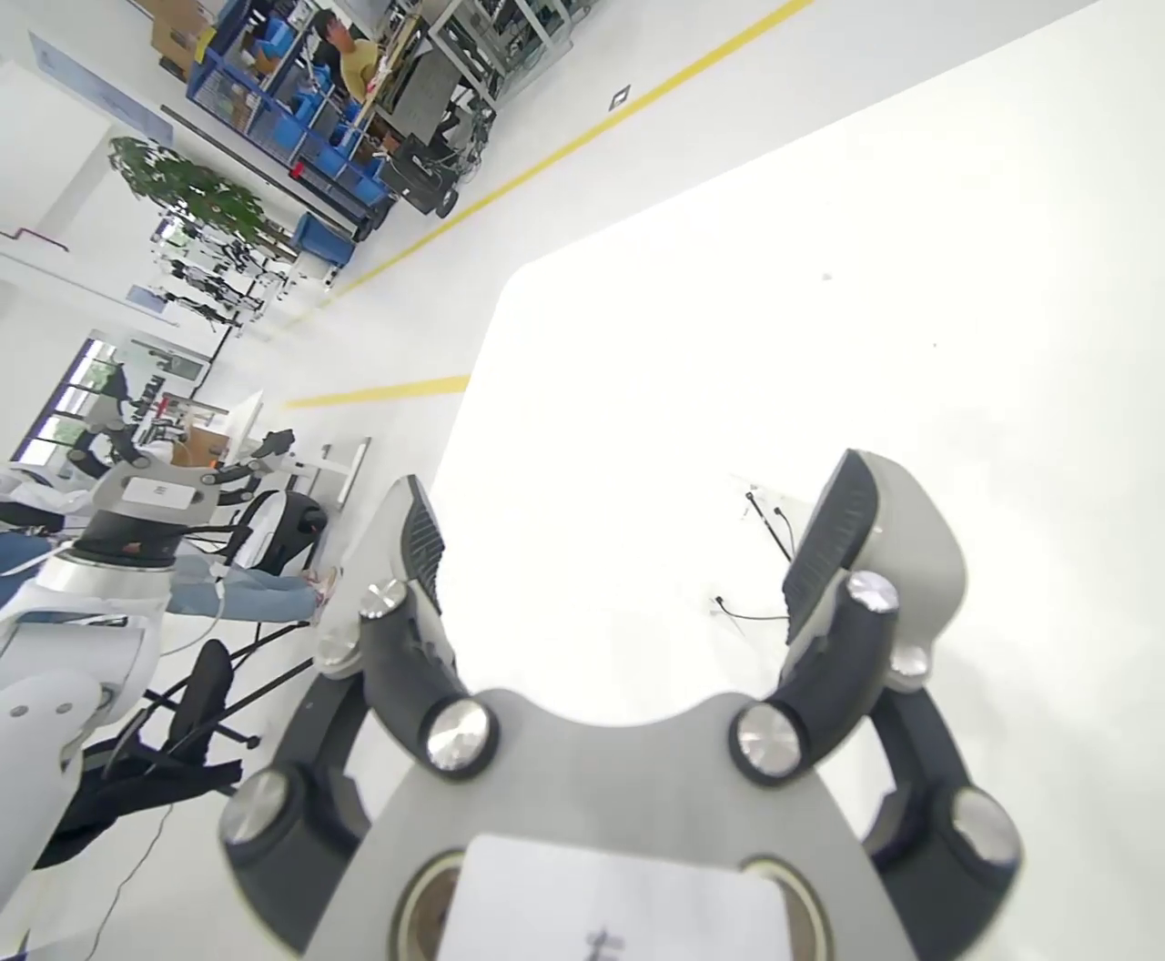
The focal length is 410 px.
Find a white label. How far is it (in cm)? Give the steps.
Pixel: (528, 899)
Edge pixels: (454, 898), (782, 898)
Apparent size = 782 - 454 = 328 px
Real size ≈ 3.5 cm
Distance from the camera = focal length · real size / apparent size = 410 · 3.5 / 328 = 4.4 cm
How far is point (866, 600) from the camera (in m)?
0.073
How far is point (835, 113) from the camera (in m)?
1.275
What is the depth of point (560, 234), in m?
2.059
